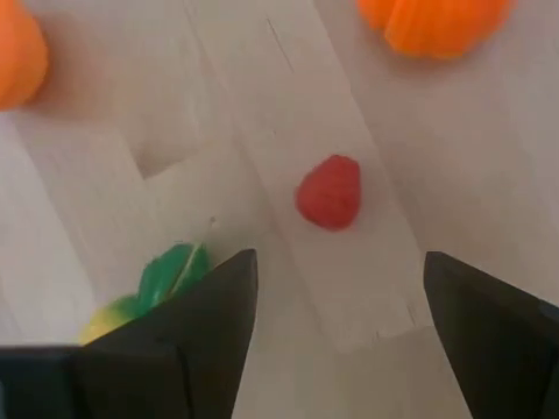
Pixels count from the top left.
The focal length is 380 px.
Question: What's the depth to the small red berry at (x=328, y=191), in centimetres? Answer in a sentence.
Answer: The camera is separated from the small red berry at (x=328, y=191) by 13.2 cm.

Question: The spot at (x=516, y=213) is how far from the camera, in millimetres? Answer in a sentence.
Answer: The estimated depth of the spot at (x=516, y=213) from the camera is 130 mm.

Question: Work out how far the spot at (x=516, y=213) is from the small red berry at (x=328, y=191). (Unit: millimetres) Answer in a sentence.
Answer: The distance of the spot at (x=516, y=213) from the small red berry at (x=328, y=191) is about 69 mm.

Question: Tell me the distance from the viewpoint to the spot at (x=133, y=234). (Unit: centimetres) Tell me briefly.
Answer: The spot at (x=133, y=234) is at a depth of 17.3 cm.

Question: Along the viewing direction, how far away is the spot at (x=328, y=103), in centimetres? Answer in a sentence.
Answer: The spot at (x=328, y=103) appears at a camera distance of 14.2 cm.

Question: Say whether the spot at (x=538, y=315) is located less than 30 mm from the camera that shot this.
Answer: No.

